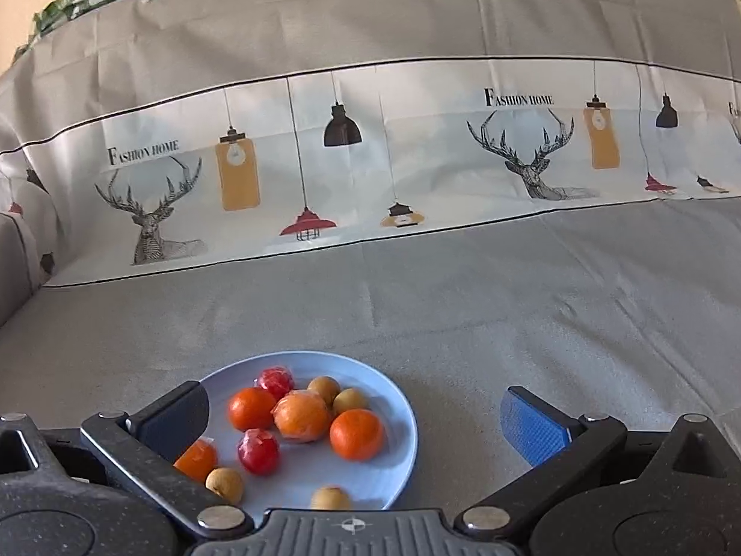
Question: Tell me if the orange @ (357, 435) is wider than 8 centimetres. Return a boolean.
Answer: False

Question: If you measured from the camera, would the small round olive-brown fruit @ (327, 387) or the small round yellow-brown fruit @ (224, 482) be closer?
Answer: The small round yellow-brown fruit

